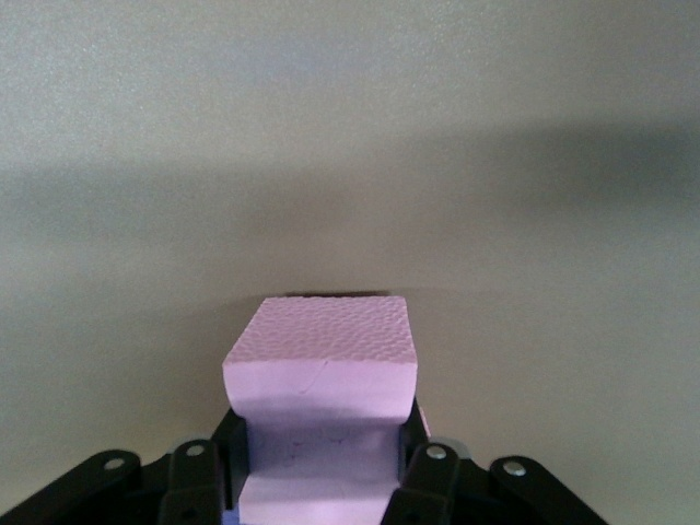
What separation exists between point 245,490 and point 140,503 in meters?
0.042

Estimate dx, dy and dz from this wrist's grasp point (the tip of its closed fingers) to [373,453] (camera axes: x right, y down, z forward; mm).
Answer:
(17, -4, -31)

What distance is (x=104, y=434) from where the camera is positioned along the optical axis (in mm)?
208

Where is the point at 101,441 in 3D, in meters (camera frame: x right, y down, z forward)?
(-0.126, 0.087, 0.209)

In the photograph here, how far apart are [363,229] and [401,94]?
0.183ft

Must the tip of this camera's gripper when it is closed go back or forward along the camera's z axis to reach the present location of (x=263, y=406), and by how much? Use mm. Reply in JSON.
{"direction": "back", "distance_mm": 34}

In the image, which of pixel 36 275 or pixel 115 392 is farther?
pixel 115 392

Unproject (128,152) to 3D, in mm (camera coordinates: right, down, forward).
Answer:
(-89, -45, 167)

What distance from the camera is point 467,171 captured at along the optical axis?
17.6 cm

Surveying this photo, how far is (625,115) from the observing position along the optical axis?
0.172 meters

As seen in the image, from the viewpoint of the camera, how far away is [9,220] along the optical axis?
0.566 feet

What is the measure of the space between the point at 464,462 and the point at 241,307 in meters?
0.114

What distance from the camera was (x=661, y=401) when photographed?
0.721 feet

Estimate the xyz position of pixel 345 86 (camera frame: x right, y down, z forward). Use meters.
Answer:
(-0.003, -0.070, 0.163)

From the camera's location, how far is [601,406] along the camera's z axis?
219mm

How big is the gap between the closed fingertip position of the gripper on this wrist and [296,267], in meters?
0.067

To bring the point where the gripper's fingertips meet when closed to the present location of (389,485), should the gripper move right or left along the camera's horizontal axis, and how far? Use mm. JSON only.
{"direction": "right", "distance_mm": 22}

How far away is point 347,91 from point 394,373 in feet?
0.354

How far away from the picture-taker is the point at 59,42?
0.503 feet

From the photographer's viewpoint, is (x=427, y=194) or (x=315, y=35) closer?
(x=315, y=35)

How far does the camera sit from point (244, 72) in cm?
16.0

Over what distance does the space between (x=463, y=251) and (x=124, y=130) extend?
14.7 cm

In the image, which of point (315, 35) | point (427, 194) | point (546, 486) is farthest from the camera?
point (427, 194)

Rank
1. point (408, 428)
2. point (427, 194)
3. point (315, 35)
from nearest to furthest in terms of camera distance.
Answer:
point (408, 428), point (315, 35), point (427, 194)

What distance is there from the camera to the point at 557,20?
0.159 meters

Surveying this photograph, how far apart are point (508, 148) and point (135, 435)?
8.68 inches

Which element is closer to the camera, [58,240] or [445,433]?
[58,240]
